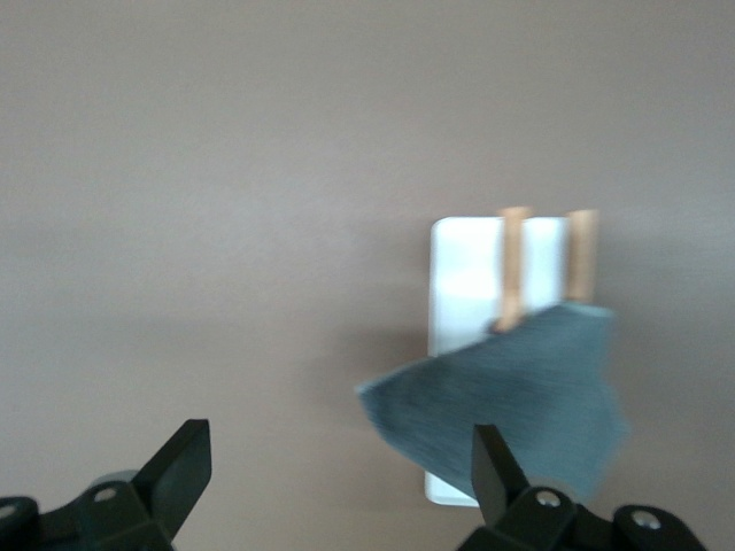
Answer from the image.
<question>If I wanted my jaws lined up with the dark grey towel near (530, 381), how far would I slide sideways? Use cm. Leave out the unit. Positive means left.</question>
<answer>-9.8</answer>
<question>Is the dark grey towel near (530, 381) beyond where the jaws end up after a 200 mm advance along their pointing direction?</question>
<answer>no</answer>
